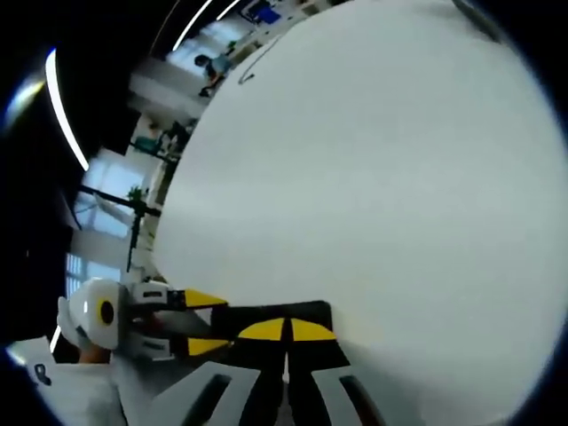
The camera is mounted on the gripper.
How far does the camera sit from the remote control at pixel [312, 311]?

12.4 cm.

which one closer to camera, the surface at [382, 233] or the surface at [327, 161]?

The surface at [382, 233].

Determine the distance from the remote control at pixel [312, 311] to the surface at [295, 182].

12.1 cm.

